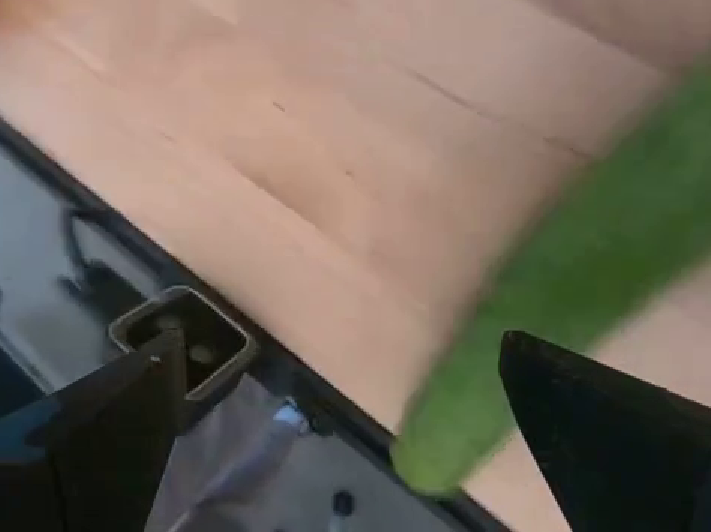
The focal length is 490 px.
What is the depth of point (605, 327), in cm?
13.4
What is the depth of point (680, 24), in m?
0.11
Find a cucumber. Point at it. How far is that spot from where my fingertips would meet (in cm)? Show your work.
Where the fingertips would meet: pixel (350, 346), depth ≈ 10.9 cm
Cucumber: pixel (609, 249), depth ≈ 12.3 cm
Ahead = object depth − fingertip depth = 12.3 − 10.9 = 1.4 cm
Right of the fingertips ≈ 6.8 cm
Down from the fingertips ≈ -2.2 cm
Straight-line distance = √(ahead² + right² + down²) = √(1.4² + 6.8² + (-2.2)²) = 7.3 cm
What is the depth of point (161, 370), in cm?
8.8
